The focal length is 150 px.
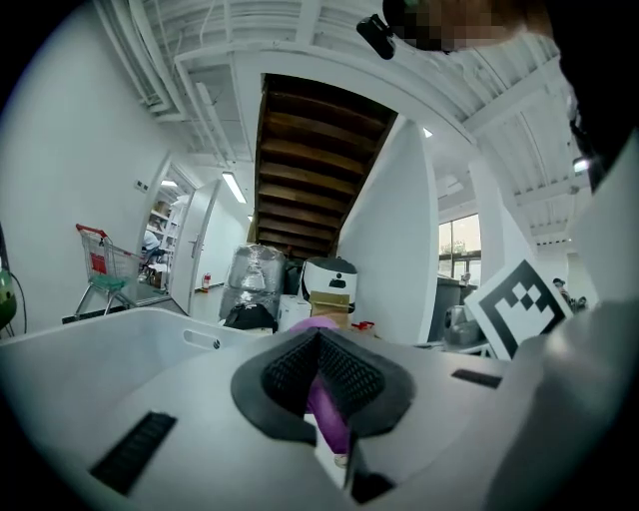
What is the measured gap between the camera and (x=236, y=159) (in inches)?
74.69

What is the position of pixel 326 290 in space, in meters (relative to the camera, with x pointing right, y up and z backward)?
(0.079, -0.326, -1.337)

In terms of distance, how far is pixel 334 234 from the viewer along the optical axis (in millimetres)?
2314

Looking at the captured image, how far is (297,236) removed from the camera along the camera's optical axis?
2447mm

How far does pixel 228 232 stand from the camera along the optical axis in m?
3.801

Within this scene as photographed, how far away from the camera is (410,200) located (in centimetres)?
104.1

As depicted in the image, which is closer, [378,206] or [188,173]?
[378,206]

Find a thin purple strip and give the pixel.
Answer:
[328,404]

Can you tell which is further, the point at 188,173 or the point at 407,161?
the point at 188,173

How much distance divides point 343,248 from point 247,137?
2018 mm

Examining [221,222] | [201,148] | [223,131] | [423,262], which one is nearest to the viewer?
[423,262]

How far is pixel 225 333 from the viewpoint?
23.6cm

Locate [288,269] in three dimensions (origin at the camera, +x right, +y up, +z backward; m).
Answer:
(-0.444, -0.223, -2.188)

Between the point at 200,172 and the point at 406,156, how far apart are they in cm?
307.0

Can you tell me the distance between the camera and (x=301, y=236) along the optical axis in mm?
2454

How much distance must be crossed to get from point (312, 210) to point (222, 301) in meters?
1.586

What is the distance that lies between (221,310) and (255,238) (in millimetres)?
1321

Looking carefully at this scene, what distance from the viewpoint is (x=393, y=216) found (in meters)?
1.238
